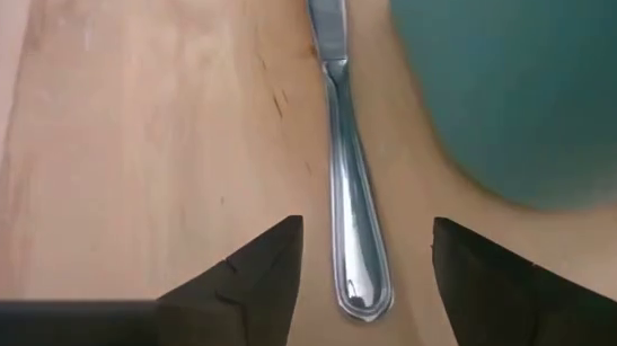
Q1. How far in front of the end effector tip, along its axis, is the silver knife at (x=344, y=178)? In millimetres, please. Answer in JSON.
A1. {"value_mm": 40}

